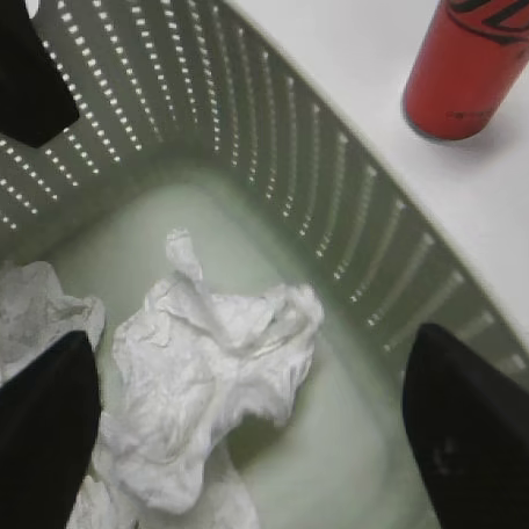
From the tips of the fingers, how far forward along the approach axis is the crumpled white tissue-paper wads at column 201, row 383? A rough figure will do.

4in.

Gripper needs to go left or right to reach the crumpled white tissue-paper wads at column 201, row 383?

Left.

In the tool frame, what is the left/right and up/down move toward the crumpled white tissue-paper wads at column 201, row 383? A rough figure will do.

1in left / 3in down.

